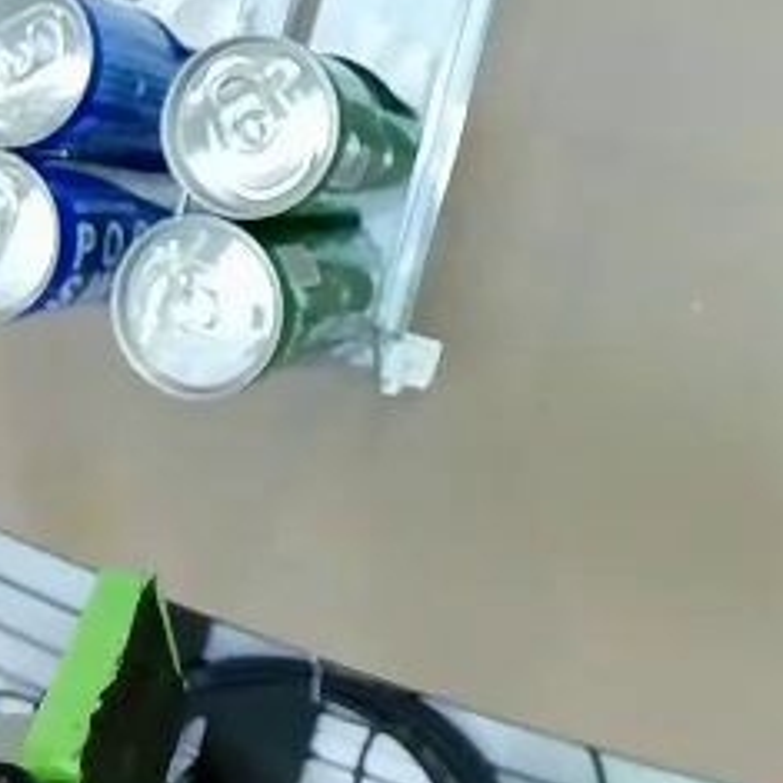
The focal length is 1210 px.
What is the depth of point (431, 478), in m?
0.47
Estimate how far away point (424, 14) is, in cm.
46.0
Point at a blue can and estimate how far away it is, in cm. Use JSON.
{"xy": [58, 71], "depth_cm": 33.4}
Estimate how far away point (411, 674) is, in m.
0.47
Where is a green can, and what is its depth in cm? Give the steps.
Location: (274, 128)
Opposite edges: (289, 41), (289, 211)
Apparent span = 211 − 41 = 170 px
Actual span ≈ 4.7 cm
Depth = focal length × actual span ÷ apparent span = 1210 × 4.7 ÷ 170 = 33.5 cm
